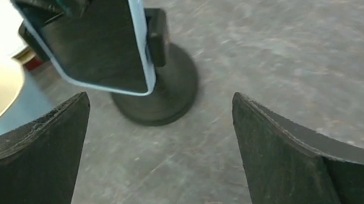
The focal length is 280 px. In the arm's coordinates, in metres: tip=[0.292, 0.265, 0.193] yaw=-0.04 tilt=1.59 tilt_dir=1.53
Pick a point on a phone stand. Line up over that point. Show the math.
Phone stand: pixel (162, 87)
Spot straight below the gripper: (178, 200)
Gap right in the image ≈ -0.013 m
Gap up in the image ≈ 0.125 m
Image right, in the arm's axes = (cos(yaw), sin(yaw)) = (cos(-0.04), sin(-0.04)) = (0.999, -0.040)
Image up, in the arm's axes = (-sin(yaw), cos(yaw)) = (0.040, 0.999)
Move = gap right × image right + gap up × image up = -0.013 × (0.999, -0.040) + 0.125 × (0.040, 0.999) = (-0.008, 0.125) m
Target = tip + move = (0.292, 0.265) + (-0.008, 0.125) = (0.284, 0.390) m
Length of the move = √((-0.008)² + 0.125²) = 0.125 m
Already lined up (within 0.02 m)? 0.125 ≥ 0.02, so no
